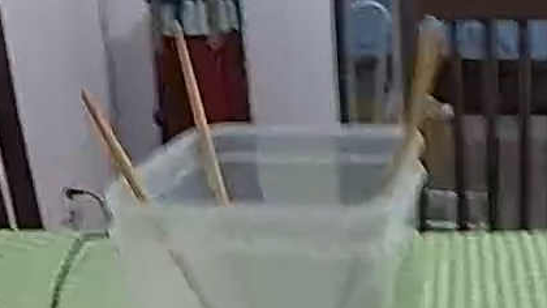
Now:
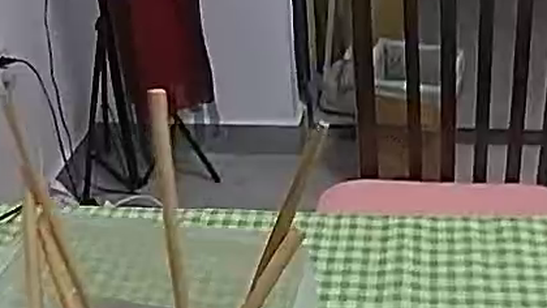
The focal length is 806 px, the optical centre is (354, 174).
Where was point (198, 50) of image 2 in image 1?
hidden
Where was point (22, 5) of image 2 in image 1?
[89, 144]
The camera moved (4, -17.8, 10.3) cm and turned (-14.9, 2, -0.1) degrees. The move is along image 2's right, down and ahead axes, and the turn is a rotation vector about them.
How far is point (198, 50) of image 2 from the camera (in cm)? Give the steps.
In image 1: hidden, so can't triangulate
Estimated depth ≈ 181.1 cm
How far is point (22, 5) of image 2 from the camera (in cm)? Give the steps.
In image 1: (89, 144)
Lens distortion: too large to triangulate
Estimated depth ≈ 172.1 cm
